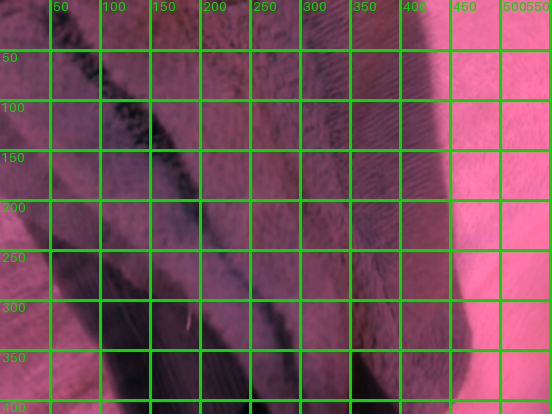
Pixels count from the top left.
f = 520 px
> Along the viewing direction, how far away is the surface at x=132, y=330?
Maybe 11.8 cm.
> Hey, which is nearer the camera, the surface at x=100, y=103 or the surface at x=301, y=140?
The surface at x=100, y=103 is nearer.
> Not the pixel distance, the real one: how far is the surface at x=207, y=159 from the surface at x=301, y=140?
Around 2.9 cm, point to point.
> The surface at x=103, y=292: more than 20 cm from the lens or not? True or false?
false
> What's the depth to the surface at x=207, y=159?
I'd estimate 11.5 cm.
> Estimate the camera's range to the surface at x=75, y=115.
About 10.4 cm from the camera.
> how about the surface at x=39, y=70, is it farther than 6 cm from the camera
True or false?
true
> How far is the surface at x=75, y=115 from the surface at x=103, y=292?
~3.8 cm
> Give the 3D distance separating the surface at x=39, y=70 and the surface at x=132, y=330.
roughly 5.7 cm
